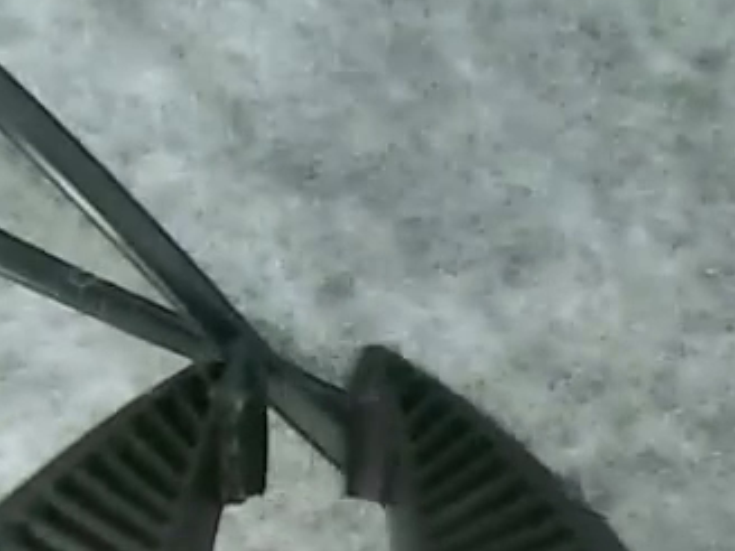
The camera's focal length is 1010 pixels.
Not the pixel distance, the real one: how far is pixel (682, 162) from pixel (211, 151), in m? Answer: 0.063 meters.
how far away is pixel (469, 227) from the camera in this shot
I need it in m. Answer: 0.138 meters.
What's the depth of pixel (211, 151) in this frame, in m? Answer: 0.133 meters.
